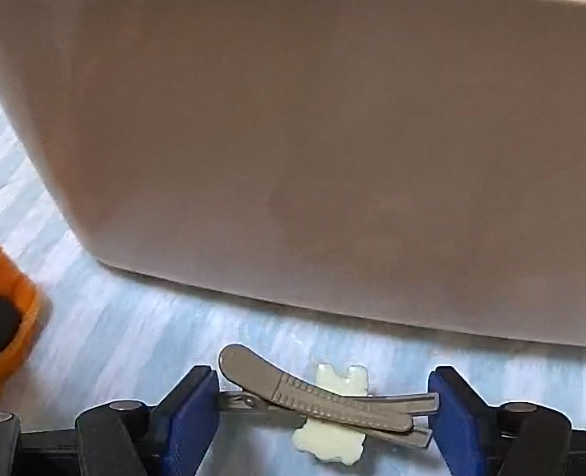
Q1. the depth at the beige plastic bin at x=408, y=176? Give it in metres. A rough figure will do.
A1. 0.13 metres

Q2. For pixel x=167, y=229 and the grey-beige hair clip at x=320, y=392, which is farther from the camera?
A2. pixel x=167, y=229

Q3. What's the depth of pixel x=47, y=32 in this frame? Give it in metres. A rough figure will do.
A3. 0.12 metres

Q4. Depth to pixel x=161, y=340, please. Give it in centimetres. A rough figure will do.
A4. 19 centimetres

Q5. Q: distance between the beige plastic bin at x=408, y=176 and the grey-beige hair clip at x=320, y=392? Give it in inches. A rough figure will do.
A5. 2 inches

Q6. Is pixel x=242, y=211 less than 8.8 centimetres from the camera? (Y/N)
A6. N

